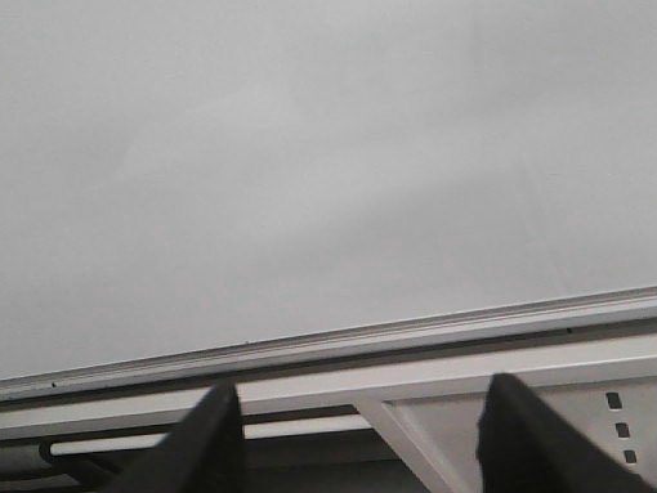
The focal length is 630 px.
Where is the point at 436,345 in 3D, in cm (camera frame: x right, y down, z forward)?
(6.1, 5.6, 35.3)

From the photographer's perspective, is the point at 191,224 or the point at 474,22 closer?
the point at 474,22

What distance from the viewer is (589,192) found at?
0.774 ft

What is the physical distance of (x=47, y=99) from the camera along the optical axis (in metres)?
0.244

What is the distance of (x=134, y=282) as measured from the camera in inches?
12.88

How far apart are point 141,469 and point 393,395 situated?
300 mm

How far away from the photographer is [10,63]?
0.234 m

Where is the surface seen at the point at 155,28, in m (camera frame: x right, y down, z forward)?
(-0.057, -0.071, 0.213)

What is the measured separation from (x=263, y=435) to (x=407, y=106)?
310 mm

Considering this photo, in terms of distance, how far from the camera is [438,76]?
20.9cm

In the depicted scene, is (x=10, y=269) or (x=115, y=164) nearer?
(x=115, y=164)

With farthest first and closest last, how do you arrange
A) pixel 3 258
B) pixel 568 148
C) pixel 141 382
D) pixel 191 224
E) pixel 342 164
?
pixel 141 382 → pixel 3 258 → pixel 191 224 → pixel 342 164 → pixel 568 148

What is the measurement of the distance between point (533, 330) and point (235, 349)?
166 millimetres

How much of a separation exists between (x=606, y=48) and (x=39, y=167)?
223 millimetres

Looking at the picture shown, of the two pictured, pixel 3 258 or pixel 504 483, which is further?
pixel 3 258

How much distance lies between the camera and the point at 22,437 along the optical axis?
50.8 centimetres

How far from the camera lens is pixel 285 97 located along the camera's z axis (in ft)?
0.740

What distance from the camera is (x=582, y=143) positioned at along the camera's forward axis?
0.720 ft

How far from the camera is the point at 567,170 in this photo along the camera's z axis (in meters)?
0.230

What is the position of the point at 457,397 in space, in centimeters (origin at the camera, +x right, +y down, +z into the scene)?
(7.8, 9.1, 37.7)

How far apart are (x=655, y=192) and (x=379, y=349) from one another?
15.9 cm

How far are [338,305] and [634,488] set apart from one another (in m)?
0.245

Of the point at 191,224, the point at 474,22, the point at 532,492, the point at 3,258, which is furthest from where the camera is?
the point at 3,258
